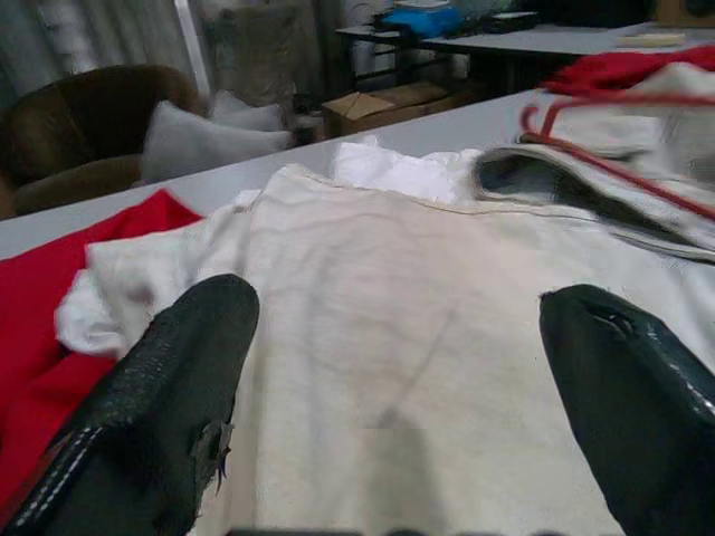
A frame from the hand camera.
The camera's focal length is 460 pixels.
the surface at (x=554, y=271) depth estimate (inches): 10
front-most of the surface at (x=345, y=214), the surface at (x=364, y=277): surface at (x=364, y=277)
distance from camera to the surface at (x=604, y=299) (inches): 3
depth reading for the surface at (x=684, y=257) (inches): 11
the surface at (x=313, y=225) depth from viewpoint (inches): 10
